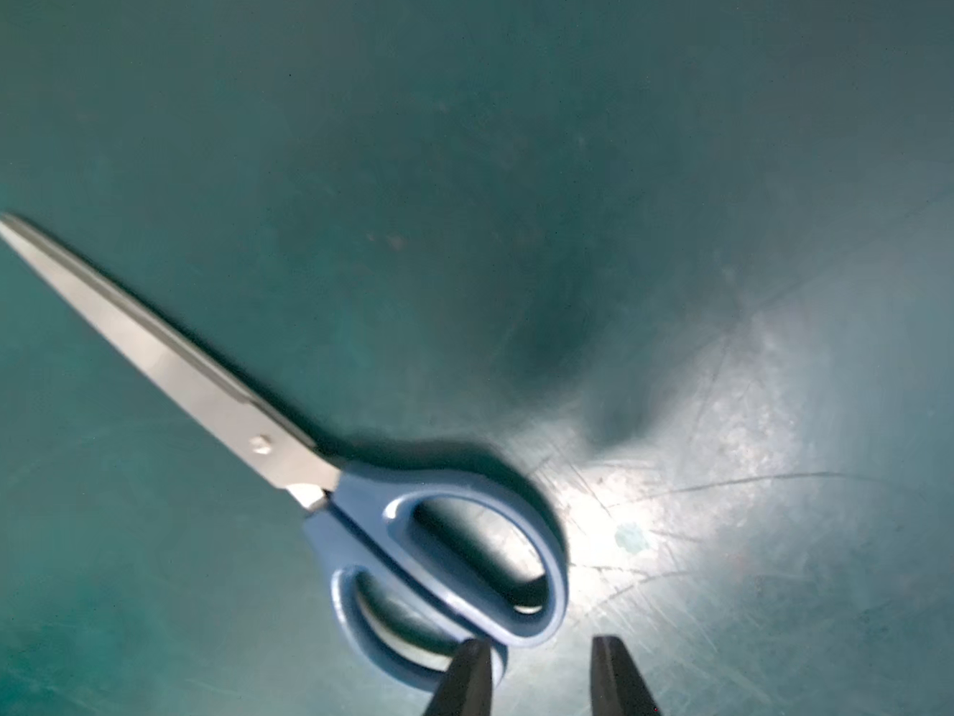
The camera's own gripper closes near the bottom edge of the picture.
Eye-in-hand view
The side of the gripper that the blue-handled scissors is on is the left.
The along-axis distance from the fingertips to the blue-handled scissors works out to 39 mm.
